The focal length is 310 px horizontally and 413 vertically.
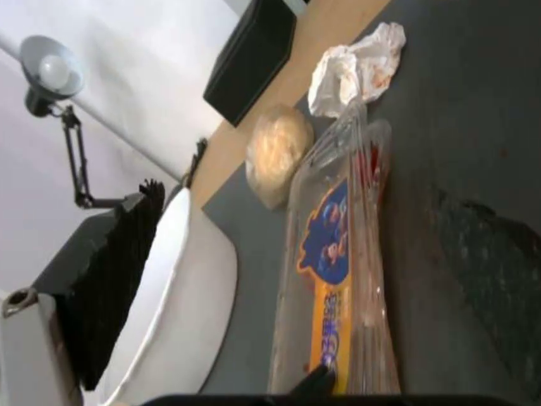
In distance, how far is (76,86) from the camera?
727 millimetres

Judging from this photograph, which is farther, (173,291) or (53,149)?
(53,149)

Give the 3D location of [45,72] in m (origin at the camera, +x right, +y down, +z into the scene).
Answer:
(-0.497, -0.216, 0.664)

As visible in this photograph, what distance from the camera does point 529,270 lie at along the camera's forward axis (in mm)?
77

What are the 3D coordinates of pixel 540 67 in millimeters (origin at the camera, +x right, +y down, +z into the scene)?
(173, -65, 197)

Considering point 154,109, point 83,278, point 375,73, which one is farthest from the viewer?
point 154,109

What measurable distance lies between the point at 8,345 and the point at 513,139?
9.82 inches

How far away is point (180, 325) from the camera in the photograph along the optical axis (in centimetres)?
33.2

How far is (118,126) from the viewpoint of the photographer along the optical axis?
996 mm

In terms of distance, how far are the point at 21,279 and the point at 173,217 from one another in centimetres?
87.4

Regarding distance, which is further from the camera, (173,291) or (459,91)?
(173,291)

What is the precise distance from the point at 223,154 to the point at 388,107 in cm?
49.8

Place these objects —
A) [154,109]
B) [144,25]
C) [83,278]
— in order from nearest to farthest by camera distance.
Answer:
[83,278] < [144,25] < [154,109]

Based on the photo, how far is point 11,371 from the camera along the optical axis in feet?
0.20

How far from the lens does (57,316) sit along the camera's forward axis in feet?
0.24

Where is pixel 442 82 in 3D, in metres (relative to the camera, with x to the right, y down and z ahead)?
(0.145, -0.076, 0.260)

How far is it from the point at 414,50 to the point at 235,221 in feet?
1.02

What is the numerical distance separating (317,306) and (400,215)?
0.09 meters

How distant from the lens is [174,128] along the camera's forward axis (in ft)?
3.15

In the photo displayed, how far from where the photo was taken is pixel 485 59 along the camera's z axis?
9.19 inches

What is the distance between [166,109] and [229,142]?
0.29 meters

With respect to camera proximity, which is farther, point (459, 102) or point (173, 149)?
point (173, 149)

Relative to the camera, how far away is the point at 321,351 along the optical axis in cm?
20.1
